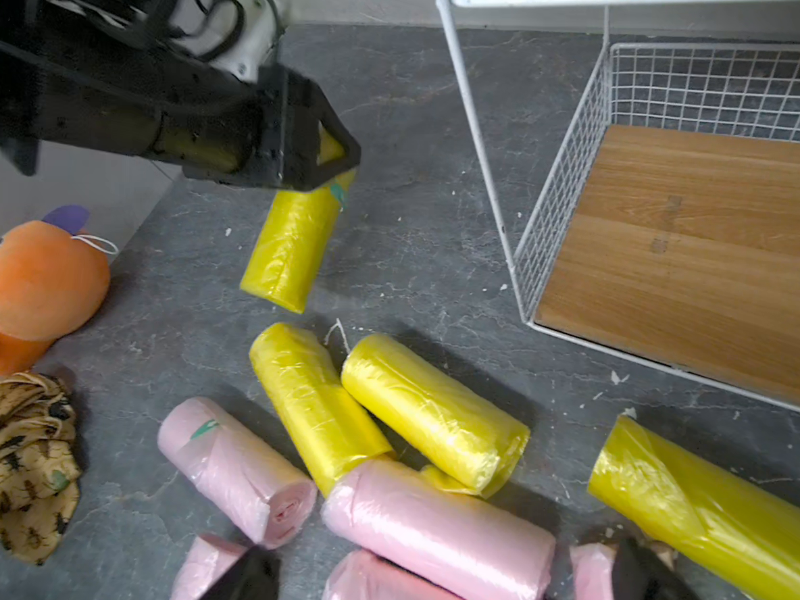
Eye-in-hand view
Q: 200 mm forward along the gripper axis — would that still leave it short of the pink roll at pixel (480,552)?
A: No.
Q: With respect to the gripper, is the yellow roll at pixel (773,549) located on the left or on the right? Reply in plain English.
A: Compared with the jaws, the yellow roll at pixel (773,549) is off to the right.
Q: The gripper must shift which way to line up with the pink roll at pixel (480,552), left or right? Reply in plain English.
A: In the photo, the pink roll at pixel (480,552) is found to the right of the gripper.
Q: After going 140 mm forward, am I still short of the yellow roll at pixel (773,549)?
A: No.
